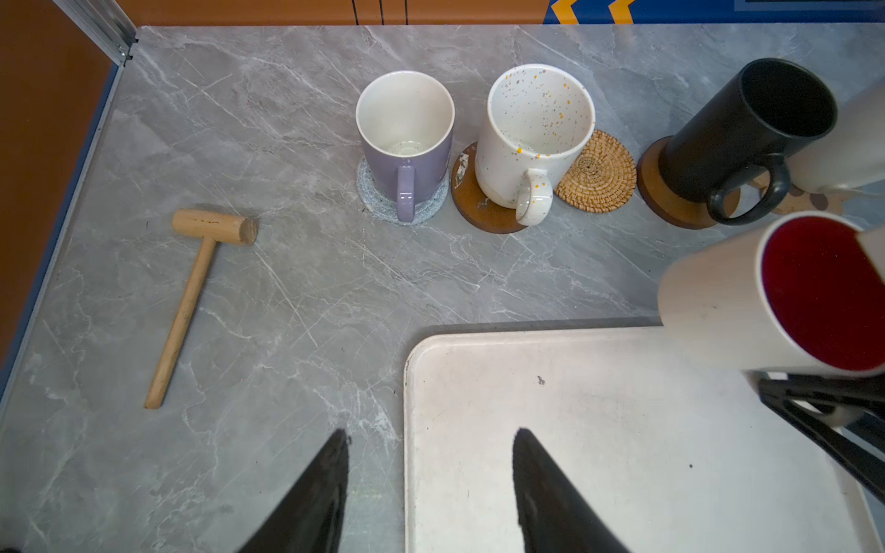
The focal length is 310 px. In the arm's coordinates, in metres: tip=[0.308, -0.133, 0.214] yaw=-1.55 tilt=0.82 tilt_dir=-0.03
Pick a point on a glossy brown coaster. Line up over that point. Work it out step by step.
Glossy brown coaster: pixel (474, 208)
Going straight down, the gripper lands at: (424, 411)
Gap right in the picture ~ 0.054 m
Gap up in the picture ~ 0.190 m
Picture right, in the arm's axes = (cos(yaw), sin(yaw)) = (cos(-1.55), sin(-1.55)) = (0.021, -1.000)
Picture up, in the arm's axes = (-sin(yaw), cos(yaw)) = (1.000, 0.021)
Move = gap right * picture right + gap up * picture up = 0.054 * (0.021, -1.000) + 0.190 * (1.000, 0.021) = (0.191, -0.050) m
New position = tip + move = (0.308, -0.133) + (0.191, -0.050) = (0.499, -0.183) m
Length of the move = sqrt(0.191**2 + (-0.050)**2) = 0.197 m
Lined up before moving (within 0.02 m)? 0.197 >= 0.02, so no
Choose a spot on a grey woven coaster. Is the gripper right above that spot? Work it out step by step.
Grey woven coaster: pixel (378, 204)
Going straight down, the gripper lands at: (424, 411)
Gap right in the picture ~ -0.051 m
Gap up in the picture ~ 0.196 m
Picture right, in the arm's axes = (cos(yaw), sin(yaw)) = (cos(-1.55), sin(-1.55)) = (0.021, -1.000)
Picture up, in the arm's axes = (-sin(yaw), cos(yaw)) = (1.000, 0.021)
Move = gap right * picture right + gap up * picture up = -0.051 * (0.021, -1.000) + 0.196 * (1.000, 0.021) = (0.195, 0.055) m
New position = tip + move = (0.308, -0.133) + (0.195, 0.055) = (0.503, -0.078) m
Length of the move = sqrt(0.195**2 + 0.055**2) = 0.203 m
Lined up (within 0.02 m)? 0.203 >= 0.02, so no
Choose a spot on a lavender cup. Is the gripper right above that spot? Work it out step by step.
Lavender cup: pixel (404, 138)
Going straight down, the gripper lands at: (424, 411)
Gap right in the picture ~ -0.023 m
Gap up in the picture ~ 0.265 m
Picture right, in the arm's axes = (cos(yaw), sin(yaw)) = (cos(-1.55), sin(-1.55)) = (0.021, -1.000)
Picture up, in the arm's axes = (-sin(yaw), cos(yaw)) = (1.000, 0.021)
Move = gap right * picture right + gap up * picture up = -0.023 * (0.021, -1.000) + 0.265 * (1.000, 0.021) = (0.265, 0.029) m
New position = tip + move = (0.308, -0.133) + (0.265, 0.029) = (0.573, -0.104) m
Length of the move = sqrt(0.265**2 + 0.029**2) = 0.267 m
Lined up (within 0.02 m)? 0.267 >= 0.02, so no
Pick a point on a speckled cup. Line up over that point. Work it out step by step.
Speckled cup: pixel (536, 138)
Going straight down, the gripper lands at: (424, 411)
Gap right in the picture ~ 0.119 m
Gap up in the picture ~ 0.254 m
Picture right, in the arm's axes = (cos(yaw), sin(yaw)) = (cos(-1.55), sin(-1.55)) = (0.021, -1.000)
Picture up, in the arm's axes = (-sin(yaw), cos(yaw)) = (1.000, 0.021)
Move = gap right * picture right + gap up * picture up = 0.119 * (0.021, -1.000) + 0.254 * (1.000, 0.021) = (0.256, -0.114) m
New position = tip + move = (0.308, -0.133) + (0.256, -0.114) = (0.564, -0.247) m
Length of the move = sqrt(0.256**2 + (-0.114)**2) = 0.280 m
Lined up before moving (within 0.02 m)? 0.280 >= 0.02, so no
